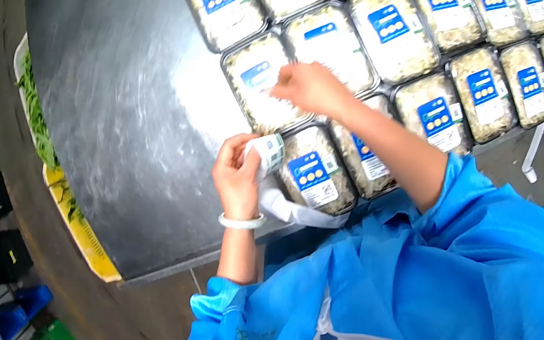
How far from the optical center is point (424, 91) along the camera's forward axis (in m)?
0.450

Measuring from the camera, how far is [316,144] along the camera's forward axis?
0.508 m

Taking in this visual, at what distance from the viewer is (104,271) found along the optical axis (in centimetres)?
105.9

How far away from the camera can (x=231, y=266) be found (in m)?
0.407

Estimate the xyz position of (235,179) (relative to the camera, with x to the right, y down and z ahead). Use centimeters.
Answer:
(-5.1, 1.3, 40.4)

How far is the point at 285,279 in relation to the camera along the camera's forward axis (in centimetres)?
29.8

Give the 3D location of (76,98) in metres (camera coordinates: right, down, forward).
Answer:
(-0.531, -0.186, 0.628)

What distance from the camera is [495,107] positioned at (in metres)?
0.422

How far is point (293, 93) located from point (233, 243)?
224 millimetres

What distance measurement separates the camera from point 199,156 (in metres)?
0.621

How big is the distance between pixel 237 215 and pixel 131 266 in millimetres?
533

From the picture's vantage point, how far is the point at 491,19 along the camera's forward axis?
373 mm

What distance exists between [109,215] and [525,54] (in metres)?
1.076

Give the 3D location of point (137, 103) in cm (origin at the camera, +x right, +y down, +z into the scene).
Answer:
(-32.1, -15.3, 61.6)

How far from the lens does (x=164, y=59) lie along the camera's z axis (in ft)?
1.884

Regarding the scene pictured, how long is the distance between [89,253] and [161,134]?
82.4 centimetres
